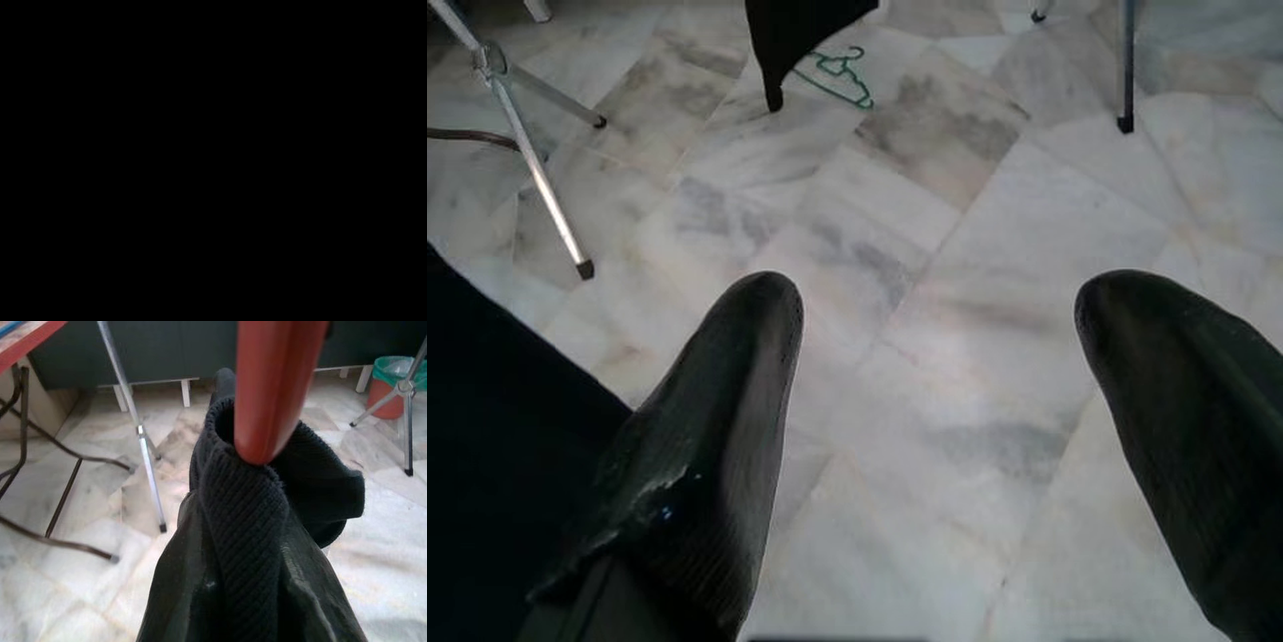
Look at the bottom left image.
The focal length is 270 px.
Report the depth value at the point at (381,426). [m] 1.261m
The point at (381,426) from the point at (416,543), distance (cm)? 63.6cm
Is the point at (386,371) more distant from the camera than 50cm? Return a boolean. True
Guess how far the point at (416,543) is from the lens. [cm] 83.8cm
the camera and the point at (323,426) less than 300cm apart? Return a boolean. True
